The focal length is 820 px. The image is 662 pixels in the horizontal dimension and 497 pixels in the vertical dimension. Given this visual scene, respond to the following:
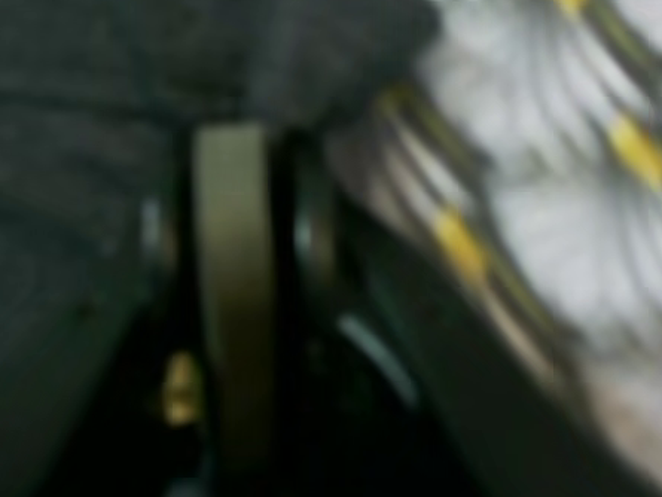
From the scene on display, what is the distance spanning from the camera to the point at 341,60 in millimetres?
116

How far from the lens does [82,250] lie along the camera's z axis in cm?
11.7

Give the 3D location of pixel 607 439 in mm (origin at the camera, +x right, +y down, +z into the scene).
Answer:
(38, 27, 116)

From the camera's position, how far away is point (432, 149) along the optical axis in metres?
0.120

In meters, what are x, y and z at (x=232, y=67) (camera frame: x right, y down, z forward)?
(-0.014, -0.026, 0.115)

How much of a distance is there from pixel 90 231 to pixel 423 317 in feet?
0.186

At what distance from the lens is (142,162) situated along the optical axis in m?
0.117

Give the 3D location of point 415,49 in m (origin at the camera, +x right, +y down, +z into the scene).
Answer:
(0.012, -0.029, 0.120)

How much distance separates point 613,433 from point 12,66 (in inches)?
4.02

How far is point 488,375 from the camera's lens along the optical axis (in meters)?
0.076

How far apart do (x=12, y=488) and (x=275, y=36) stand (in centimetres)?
7.5

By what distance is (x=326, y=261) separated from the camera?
0.094 metres

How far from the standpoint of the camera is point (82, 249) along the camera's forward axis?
4.62 inches

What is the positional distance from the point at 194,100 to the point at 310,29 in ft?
0.063

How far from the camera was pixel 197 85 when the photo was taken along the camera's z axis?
0.378ft

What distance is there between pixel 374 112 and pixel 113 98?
38 millimetres

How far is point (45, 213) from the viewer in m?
0.119
